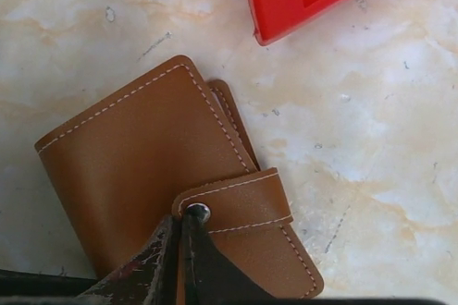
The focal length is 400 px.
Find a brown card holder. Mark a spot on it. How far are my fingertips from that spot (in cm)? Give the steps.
Where the fingertips would meet: at (181, 223), depth ≈ 14.9 cm
Brown card holder: at (149, 155), depth ≈ 14.8 cm
Forward = object depth - fingertip depth = 14.8 - 14.9 = -0.1 cm
Right of the fingertips ≈ -1.2 cm
Down from the fingertips ≈ -2.5 cm
Total distance = √(forward² + right² + down²) = √((-0.1)² + (-1.2)² + (-2.5)²) = 2.8 cm
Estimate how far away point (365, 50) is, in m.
0.16
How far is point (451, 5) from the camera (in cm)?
15.8
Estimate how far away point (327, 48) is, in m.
0.16
